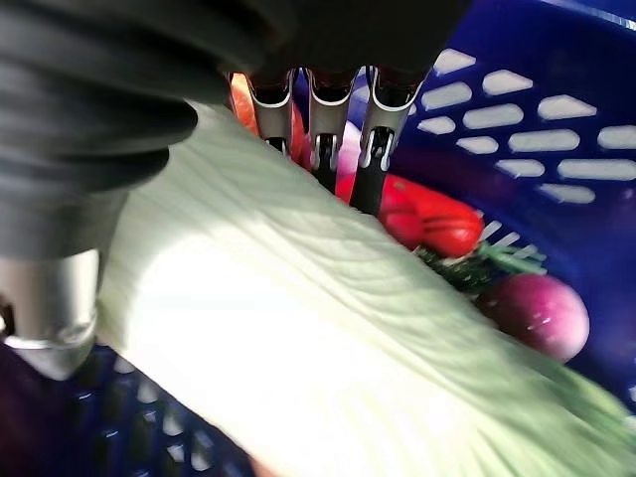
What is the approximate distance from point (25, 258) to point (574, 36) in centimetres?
16.7

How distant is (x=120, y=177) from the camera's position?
6.3cm

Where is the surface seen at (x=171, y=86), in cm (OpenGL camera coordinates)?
(-2.3, 2.9, -5.6)

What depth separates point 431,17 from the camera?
6.4cm

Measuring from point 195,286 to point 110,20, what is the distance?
0.220 ft

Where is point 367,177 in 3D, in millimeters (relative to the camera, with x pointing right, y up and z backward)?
(27, 32, -134)

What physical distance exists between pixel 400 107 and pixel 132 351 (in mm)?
121

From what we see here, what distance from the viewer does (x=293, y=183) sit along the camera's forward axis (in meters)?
0.110

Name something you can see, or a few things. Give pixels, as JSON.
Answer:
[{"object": "purple onion", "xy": [542, 313]}, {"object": "red pepper", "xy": [427, 220]}, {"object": "pale cabbage", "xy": [299, 329]}]

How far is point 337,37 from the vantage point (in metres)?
0.063

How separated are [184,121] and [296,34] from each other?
0.028 meters

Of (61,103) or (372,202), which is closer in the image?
(61,103)

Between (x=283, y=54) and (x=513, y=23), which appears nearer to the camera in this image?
(x=283, y=54)

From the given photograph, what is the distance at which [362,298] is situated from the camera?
109 mm

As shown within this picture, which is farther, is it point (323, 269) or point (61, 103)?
point (323, 269)

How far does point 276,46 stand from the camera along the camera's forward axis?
64 mm

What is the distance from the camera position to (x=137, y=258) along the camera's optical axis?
94 millimetres

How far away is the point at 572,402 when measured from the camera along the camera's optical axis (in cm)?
11.3
